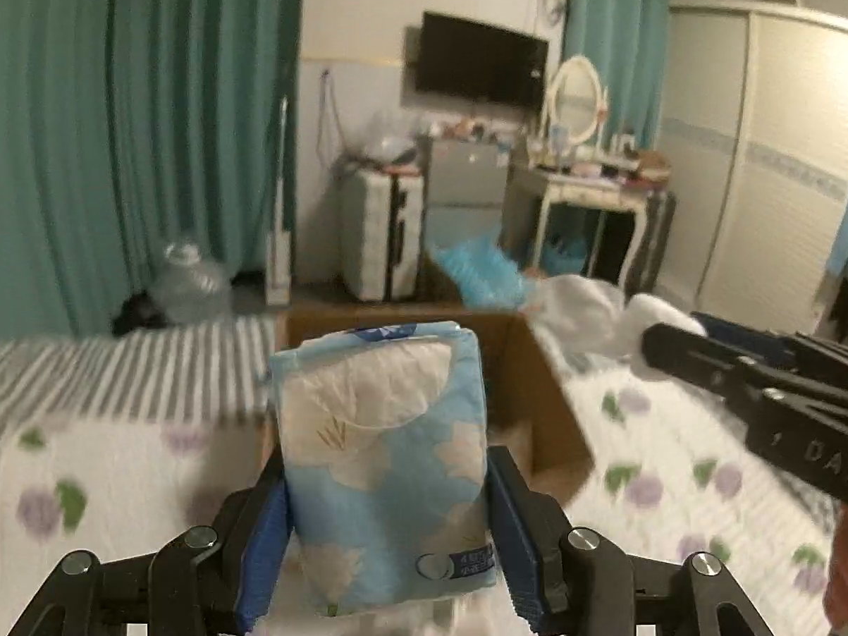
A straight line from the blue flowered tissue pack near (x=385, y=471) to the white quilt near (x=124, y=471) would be 12.1 inches long.
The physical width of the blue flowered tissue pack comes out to 2.0 inches.
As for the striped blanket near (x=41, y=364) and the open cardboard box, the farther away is the striped blanket.
